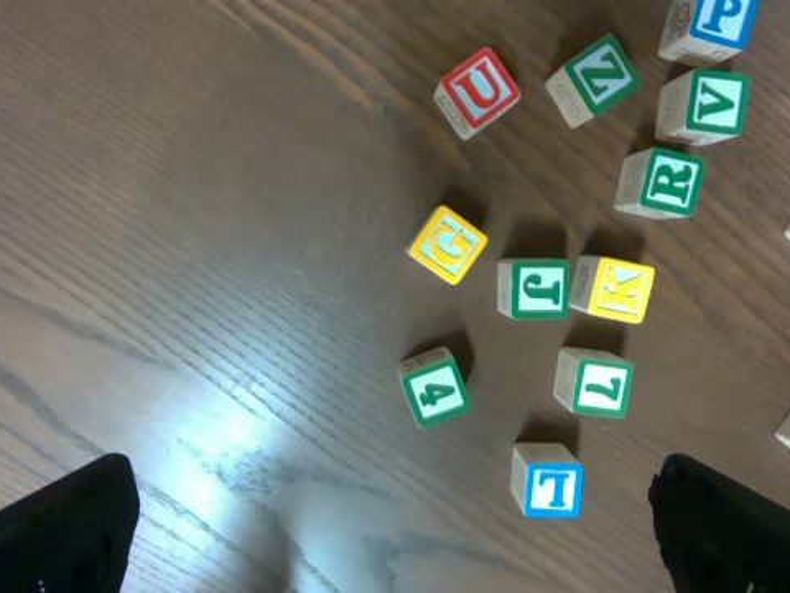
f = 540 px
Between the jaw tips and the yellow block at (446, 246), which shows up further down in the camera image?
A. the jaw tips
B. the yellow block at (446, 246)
A
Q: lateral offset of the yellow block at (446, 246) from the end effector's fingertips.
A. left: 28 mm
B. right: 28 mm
B
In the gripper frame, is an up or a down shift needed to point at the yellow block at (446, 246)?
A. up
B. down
B
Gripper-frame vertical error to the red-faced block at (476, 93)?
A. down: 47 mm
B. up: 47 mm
B
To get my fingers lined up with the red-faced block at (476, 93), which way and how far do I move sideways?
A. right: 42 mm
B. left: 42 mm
A
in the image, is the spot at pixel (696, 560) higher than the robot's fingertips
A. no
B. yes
A
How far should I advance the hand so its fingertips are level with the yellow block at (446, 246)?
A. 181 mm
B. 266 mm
A
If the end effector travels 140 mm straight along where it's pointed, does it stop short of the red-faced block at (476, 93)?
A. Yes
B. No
A
